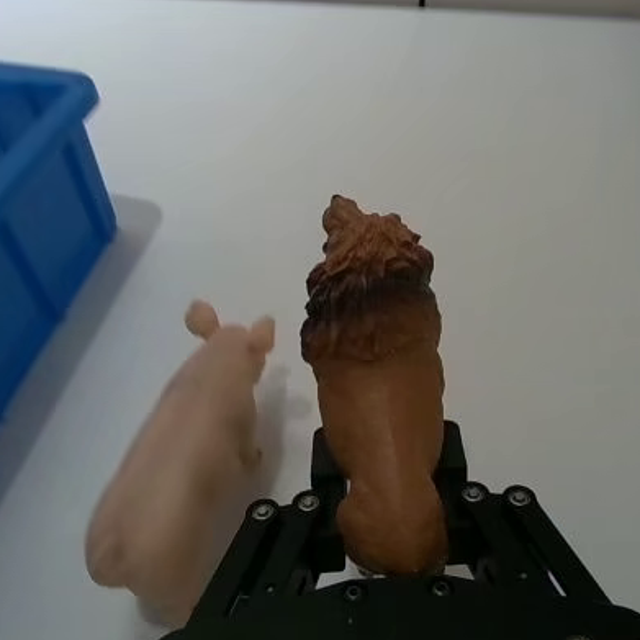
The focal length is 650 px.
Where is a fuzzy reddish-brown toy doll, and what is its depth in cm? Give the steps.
Location: (374, 364)
Edges: (318, 388), (442, 381)
Apparent size = √((442 - 318)² + (388 - 381)²) = 124 px
Physical size ≈ 2.9 cm
Distance = focal length × physical size / apparent size = 650 × 2.9 / 124 = 15.2 cm
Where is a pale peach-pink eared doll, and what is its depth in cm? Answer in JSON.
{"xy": [182, 486], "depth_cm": 16.4}
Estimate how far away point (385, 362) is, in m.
0.145
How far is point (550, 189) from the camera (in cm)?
32.7
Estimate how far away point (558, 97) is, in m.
0.376
